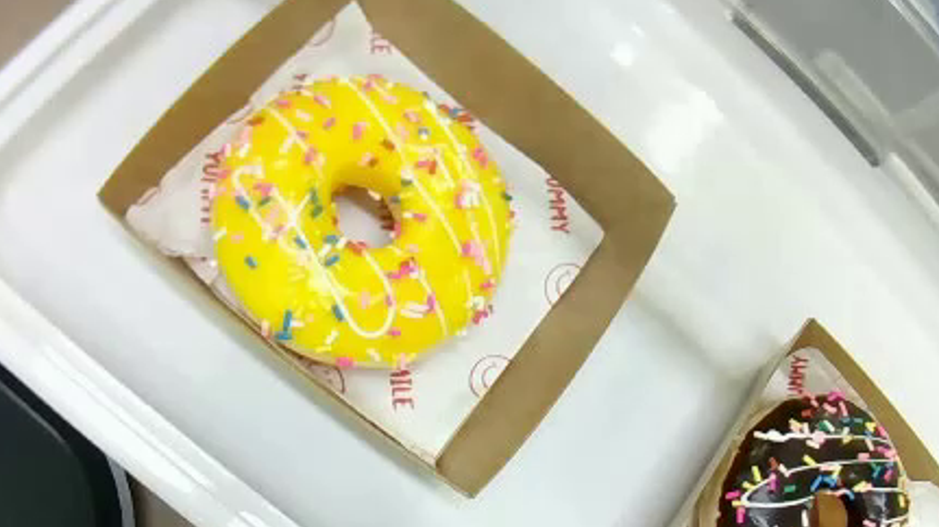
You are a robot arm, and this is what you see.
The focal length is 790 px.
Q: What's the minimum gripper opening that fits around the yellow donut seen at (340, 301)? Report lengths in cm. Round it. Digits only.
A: 9
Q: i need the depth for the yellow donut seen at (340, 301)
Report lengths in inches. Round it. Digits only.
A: 9
